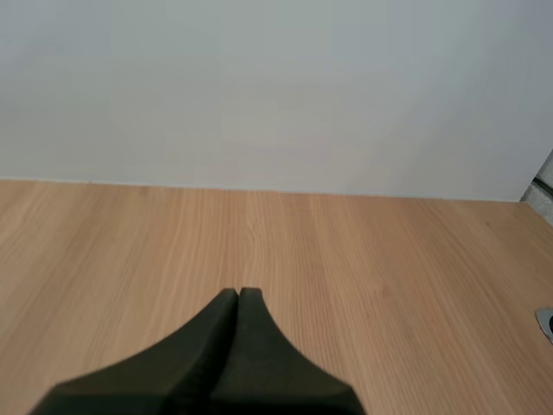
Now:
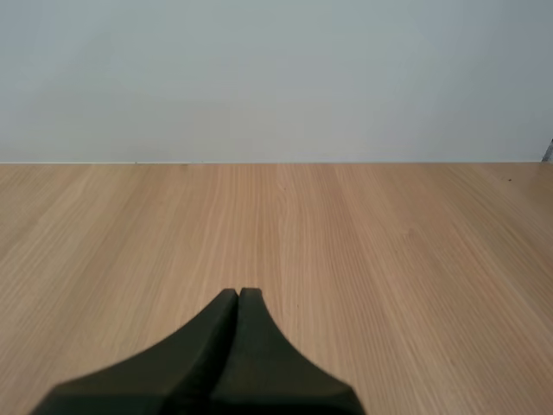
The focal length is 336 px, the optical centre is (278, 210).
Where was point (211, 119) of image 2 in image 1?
[176, 140]
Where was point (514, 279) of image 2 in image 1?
[486, 353]
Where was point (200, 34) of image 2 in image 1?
[165, 48]
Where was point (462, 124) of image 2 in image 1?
[445, 161]
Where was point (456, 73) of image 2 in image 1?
[444, 110]
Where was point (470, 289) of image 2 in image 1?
[441, 365]
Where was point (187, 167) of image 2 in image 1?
[148, 190]
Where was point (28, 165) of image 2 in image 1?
out of view
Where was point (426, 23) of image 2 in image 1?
[418, 58]
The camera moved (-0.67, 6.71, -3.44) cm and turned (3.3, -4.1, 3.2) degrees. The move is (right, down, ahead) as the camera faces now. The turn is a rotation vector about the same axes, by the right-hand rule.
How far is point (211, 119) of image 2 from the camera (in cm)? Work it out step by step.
In image 1: (176, 140)
Lens distortion: small
Corrected for the turn = (176, 140) rotated by (-3.3, 4.1, -3.2) degrees = (200, 166)
Disparity in y = 166 - 119 = 47 px
Pixels from centre = 166 - 210 = -44 px
Depth = (focal length * move down - pixels from centre * move ahead) / disparity = (336 * 6.71 - (-44) * (-3.44)) / 47 = (2254.56 - 151.36) / 47 = 2103.2 / 47 = 44.7 cm
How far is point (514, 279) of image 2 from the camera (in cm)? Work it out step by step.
In image 1: (486, 353)
Lens distortion: small
Corrected for the turn = (486, 353) rotated by (-3.3, 4.1, -3.2) degrees = (536, 371)
Disparity in y = 371 - 279 = 92 px
Pixels from centre = 371 - 210 = 161 px
Depth = (focal length * move down - pixels from centre * move ahead) / disparity = (336 * 6.71 - 161 * (-3.44)) / 92 = (2254.56 - (-553.84)) / 92 = 2808.4 / 92 = 30.5 cm
